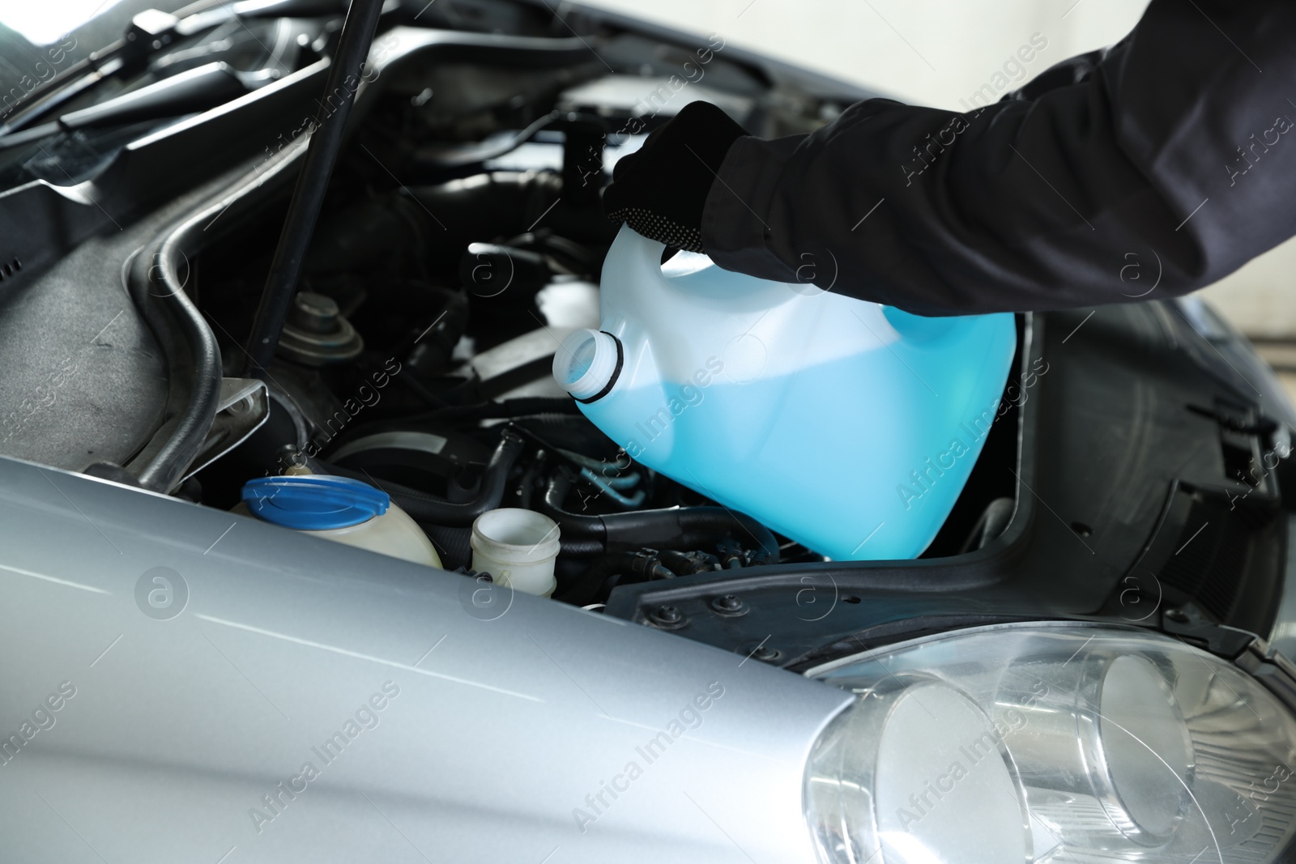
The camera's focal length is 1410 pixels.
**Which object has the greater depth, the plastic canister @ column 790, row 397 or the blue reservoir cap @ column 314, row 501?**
the plastic canister

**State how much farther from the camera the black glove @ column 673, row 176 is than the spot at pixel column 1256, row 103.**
154 millimetres

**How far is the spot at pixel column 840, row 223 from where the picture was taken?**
819 millimetres

